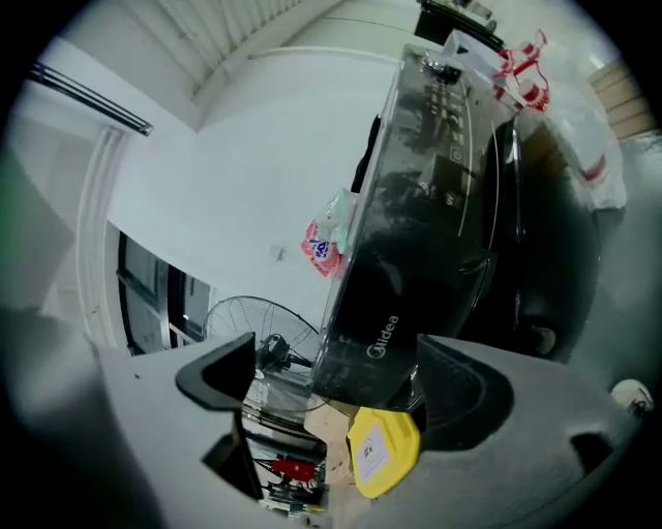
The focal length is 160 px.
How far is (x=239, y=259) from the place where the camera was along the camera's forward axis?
1.01 m

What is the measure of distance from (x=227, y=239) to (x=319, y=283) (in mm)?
745

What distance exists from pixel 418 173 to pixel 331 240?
288 millimetres

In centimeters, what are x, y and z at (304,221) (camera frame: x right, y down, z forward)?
(-17.4, -25.4, 97.5)

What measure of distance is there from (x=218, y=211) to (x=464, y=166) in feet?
4.43

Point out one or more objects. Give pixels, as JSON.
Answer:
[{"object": "detergent drawer", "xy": [377, 336]}]

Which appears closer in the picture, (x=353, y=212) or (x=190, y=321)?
(x=353, y=212)

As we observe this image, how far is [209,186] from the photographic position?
98.6 centimetres

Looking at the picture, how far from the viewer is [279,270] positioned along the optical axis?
1.00 m

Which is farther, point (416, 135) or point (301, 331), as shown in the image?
point (301, 331)

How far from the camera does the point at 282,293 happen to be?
1005mm

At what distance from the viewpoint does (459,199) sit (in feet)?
0.42

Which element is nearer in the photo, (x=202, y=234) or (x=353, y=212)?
(x=353, y=212)

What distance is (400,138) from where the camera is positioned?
0.436 feet

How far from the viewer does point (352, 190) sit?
0.60 m

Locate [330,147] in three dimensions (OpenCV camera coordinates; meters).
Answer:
(-0.009, -0.784, 0.933)

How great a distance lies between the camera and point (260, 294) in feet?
3.33

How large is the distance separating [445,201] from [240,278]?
118.4 centimetres
